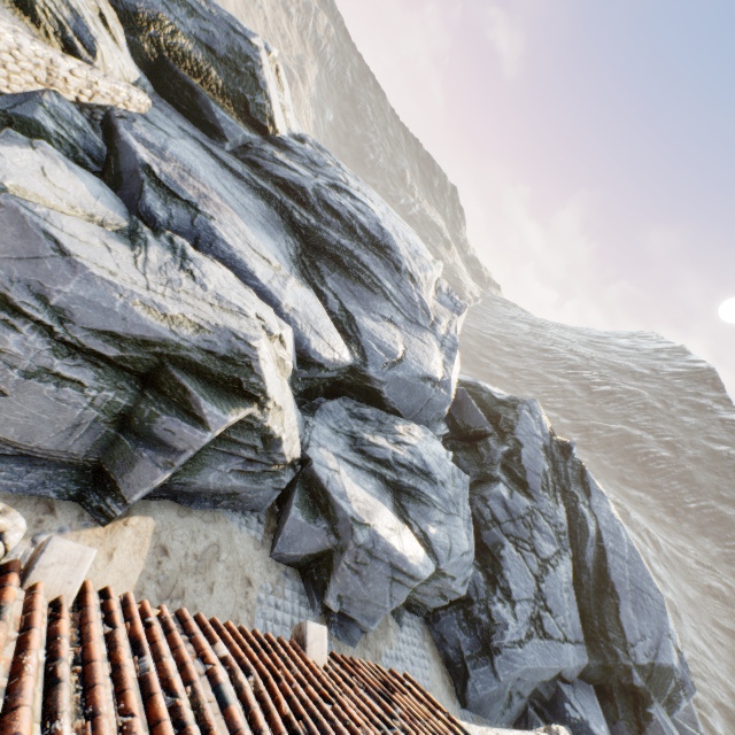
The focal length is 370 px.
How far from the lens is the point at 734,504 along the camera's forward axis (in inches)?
2591

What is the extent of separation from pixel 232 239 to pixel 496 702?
1628cm

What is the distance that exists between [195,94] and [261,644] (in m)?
16.7

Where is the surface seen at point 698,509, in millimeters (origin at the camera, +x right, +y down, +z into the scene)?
(57869, 24772, 64188)

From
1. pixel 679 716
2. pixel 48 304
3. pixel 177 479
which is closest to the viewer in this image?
pixel 48 304

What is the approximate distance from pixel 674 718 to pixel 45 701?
26.5 metres

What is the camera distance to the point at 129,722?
2031 mm

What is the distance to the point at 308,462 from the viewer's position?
32.0 ft

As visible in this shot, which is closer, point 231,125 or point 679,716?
point 231,125

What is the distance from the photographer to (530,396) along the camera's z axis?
259 feet

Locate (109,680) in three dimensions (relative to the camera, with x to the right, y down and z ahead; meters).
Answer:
(-1.62, 1.96, 2.31)

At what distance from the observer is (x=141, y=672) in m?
2.50

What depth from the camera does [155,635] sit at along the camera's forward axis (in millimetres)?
3012

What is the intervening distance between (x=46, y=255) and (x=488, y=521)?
1449 cm

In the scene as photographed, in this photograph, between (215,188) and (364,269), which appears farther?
(364,269)

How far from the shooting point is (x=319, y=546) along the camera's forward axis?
8812 millimetres

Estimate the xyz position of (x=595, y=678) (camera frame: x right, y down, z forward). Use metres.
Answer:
(8.39, 11.43, 13.52)

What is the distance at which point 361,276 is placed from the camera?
14766 mm

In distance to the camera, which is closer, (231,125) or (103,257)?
(103,257)

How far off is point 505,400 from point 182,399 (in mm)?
17532

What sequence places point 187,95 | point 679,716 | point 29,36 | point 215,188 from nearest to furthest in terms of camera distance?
point 29,36, point 215,188, point 187,95, point 679,716

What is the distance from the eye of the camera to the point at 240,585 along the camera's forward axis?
7.68 metres

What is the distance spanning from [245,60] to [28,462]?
1618 cm
